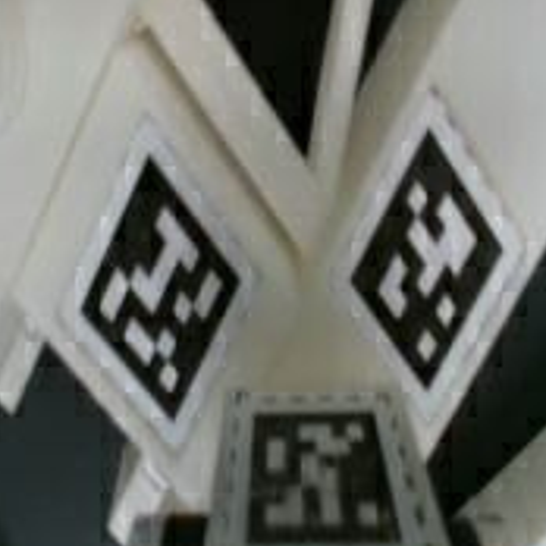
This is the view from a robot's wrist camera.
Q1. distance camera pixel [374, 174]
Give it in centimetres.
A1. The estimated depth of pixel [374, 174] from the camera is 8.8 cm.

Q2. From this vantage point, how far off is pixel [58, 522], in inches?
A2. Seen from the camera, pixel [58, 522] lies at a depth of 8.1 in.

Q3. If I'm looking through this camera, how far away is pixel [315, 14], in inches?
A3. Pixel [315, 14] sits 6.9 in from the camera.

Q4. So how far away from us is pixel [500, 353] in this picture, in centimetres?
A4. From the viewpoint of this photo, pixel [500, 353] is 20.0 cm away.

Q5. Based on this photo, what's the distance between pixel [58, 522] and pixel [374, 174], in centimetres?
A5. Pixel [58, 522] and pixel [374, 174] sit about 17.3 cm from each other.

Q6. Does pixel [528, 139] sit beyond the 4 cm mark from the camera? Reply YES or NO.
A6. YES

